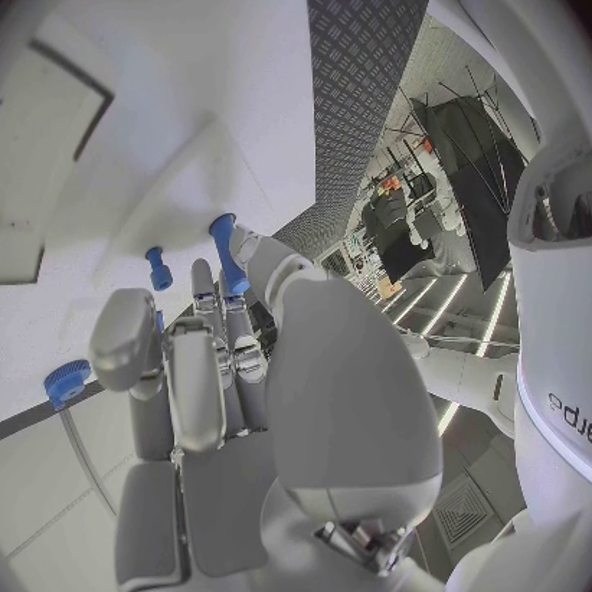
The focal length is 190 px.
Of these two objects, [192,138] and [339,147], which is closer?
[192,138]

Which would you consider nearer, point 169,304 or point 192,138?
point 192,138

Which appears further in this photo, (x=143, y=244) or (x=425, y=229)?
(x=425, y=229)

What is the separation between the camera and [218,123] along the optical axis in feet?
0.227

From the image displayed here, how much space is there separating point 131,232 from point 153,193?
2.3 centimetres

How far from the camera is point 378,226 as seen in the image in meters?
1.895

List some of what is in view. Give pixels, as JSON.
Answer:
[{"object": "blue peg", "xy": [225, 257]}]

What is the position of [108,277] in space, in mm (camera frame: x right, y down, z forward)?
(-117, -12, 87)

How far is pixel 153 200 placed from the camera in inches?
2.93

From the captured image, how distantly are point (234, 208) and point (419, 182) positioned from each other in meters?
2.469

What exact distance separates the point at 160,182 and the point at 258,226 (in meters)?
0.114

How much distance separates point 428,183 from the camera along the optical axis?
69.71 inches

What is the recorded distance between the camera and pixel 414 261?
3102mm

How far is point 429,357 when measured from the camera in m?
0.381

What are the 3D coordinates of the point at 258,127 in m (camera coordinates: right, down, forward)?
(-0.018, -0.070, 0.086)

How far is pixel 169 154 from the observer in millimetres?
63

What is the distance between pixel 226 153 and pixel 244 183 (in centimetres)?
2.9

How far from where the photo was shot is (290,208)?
194 millimetres
